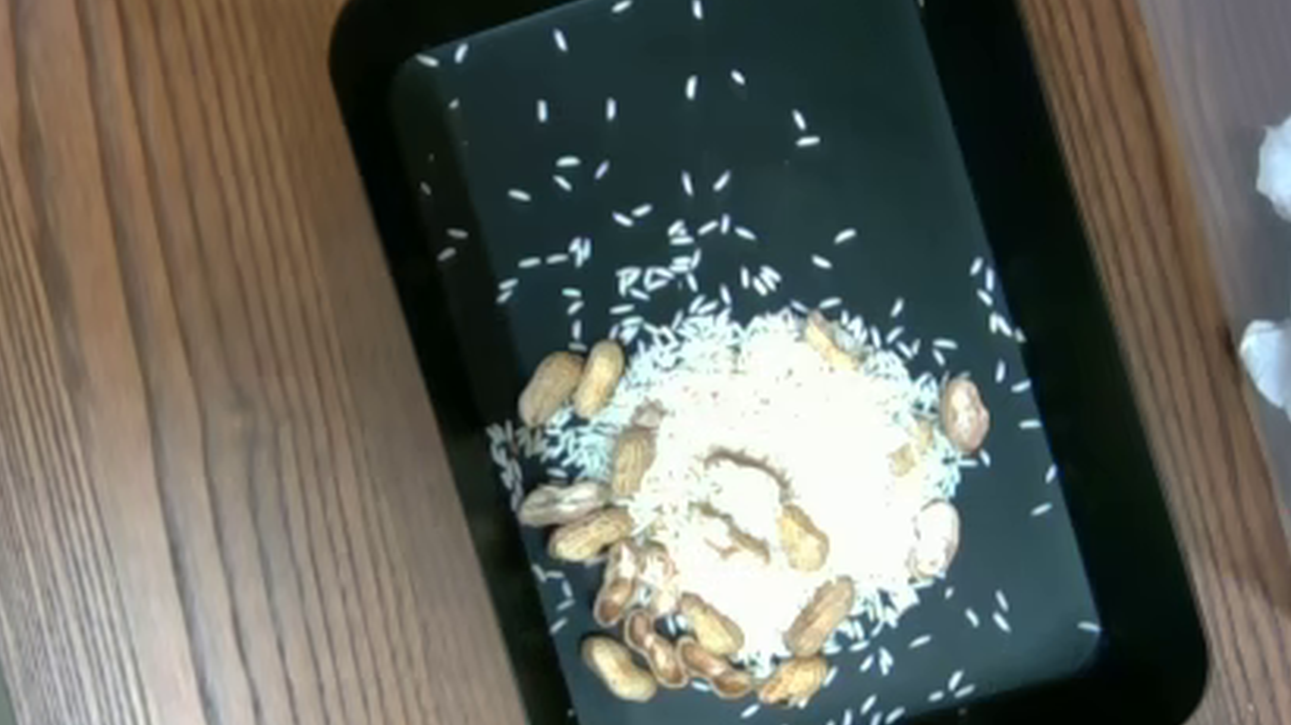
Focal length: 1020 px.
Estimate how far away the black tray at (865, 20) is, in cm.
29.6
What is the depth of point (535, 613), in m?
0.328
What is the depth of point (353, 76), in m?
0.312
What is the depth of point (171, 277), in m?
0.335
